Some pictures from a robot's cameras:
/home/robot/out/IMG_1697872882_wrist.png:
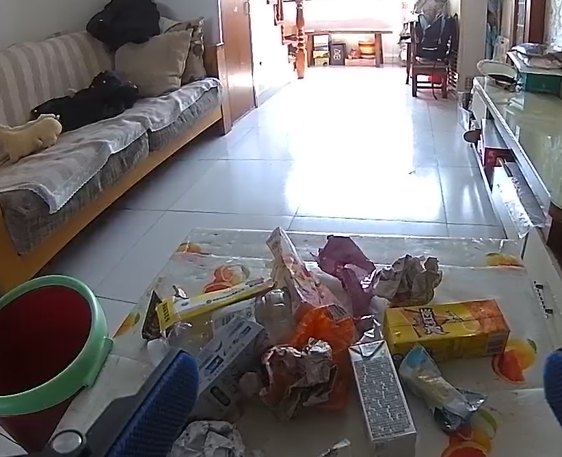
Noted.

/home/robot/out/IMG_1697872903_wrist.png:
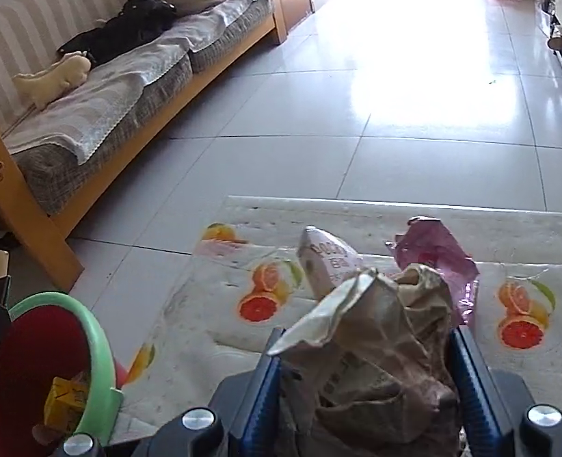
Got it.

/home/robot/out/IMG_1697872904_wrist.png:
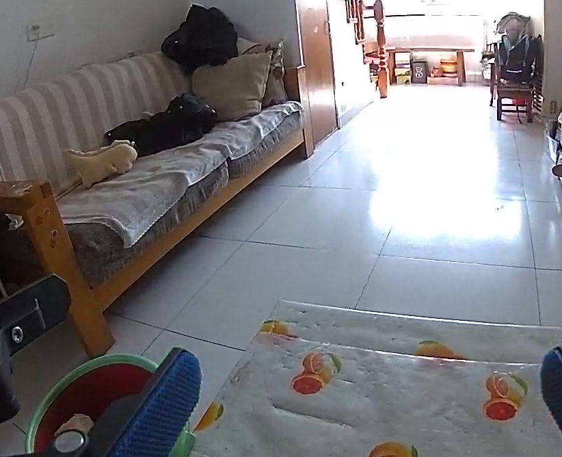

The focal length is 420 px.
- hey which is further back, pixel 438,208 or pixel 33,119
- Pixel 438,208 lies farther out.
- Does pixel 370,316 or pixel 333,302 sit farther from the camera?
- Looks like pixel 333,302.
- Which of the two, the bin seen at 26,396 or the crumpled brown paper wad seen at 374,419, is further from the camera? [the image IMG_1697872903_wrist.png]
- The bin, I'd say.
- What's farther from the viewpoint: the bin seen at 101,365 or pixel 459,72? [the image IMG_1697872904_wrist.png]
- Pixel 459,72 sits farther back.
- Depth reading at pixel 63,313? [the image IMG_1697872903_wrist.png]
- Its depth is about 44 cm.
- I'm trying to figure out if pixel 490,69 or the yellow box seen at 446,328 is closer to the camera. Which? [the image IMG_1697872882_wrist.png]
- Should be the yellow box seen at 446,328.
